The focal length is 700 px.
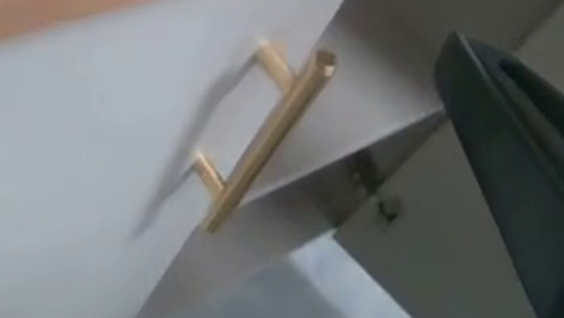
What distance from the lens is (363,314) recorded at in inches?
44.29

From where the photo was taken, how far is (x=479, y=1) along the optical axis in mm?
777

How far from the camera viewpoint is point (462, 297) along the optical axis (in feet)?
3.12

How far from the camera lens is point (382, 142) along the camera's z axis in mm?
920

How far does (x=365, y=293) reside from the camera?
1147mm

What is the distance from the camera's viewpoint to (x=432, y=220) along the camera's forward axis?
0.93 meters

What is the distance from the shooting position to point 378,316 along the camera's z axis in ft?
3.72

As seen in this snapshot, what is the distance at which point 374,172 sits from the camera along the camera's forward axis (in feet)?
3.11
